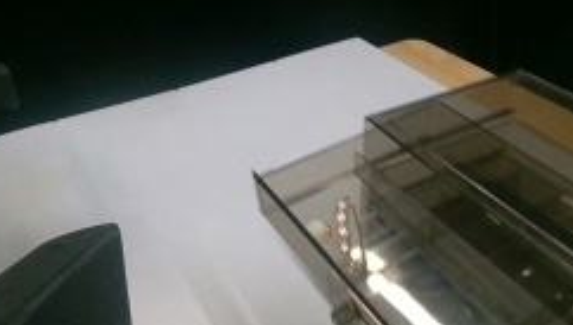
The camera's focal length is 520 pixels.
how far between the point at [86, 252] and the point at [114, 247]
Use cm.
about 0.7 cm
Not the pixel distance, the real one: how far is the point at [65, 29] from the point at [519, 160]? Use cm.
about 78.8 cm
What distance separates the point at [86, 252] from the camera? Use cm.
about 7.8 cm
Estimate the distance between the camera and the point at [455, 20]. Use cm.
about 144.2 cm
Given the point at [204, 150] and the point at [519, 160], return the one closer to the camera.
the point at [519, 160]
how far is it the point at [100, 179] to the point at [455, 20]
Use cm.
about 123.9 cm
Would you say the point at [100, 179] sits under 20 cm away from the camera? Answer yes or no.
no
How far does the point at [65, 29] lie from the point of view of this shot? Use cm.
about 89.6 cm
